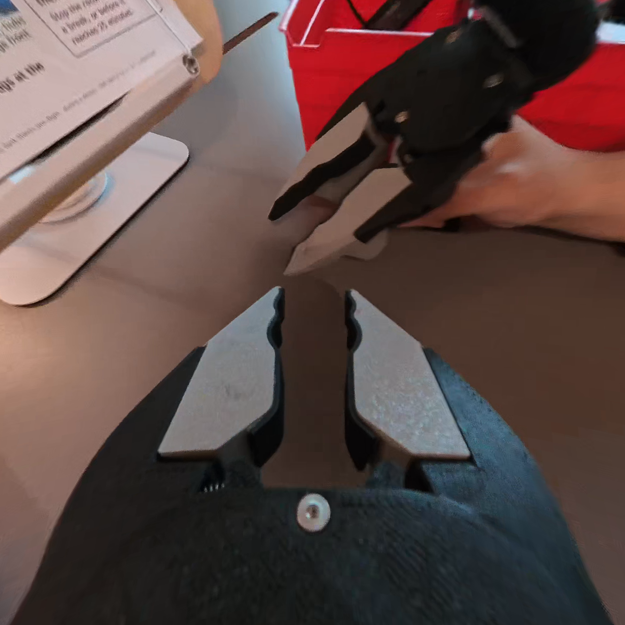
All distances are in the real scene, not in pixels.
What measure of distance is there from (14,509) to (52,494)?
0.86 inches

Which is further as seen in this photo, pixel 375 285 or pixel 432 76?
pixel 375 285

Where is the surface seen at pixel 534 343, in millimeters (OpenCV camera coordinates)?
(159, 22, 198)

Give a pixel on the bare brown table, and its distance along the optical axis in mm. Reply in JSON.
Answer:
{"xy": [488, 344], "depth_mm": 200}

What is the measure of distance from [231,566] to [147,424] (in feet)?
0.132

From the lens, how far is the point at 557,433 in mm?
172

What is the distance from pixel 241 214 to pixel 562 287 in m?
0.277

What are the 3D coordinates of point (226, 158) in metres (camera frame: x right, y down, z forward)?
(-0.093, -0.166, 0.308)

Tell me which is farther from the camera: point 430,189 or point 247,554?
point 430,189

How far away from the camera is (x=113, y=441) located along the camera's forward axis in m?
0.065

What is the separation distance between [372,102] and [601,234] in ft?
0.688

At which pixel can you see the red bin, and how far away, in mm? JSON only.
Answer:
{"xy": [344, 60], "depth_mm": 215}

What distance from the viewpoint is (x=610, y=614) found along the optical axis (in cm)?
13.5

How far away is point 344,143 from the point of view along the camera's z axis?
7.24 inches

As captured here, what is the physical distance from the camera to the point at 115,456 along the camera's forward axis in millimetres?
62

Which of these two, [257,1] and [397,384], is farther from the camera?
[257,1]

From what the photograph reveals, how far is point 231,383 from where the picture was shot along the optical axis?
0.080m

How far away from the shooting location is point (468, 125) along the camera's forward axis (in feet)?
0.439

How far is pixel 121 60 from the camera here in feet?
0.644
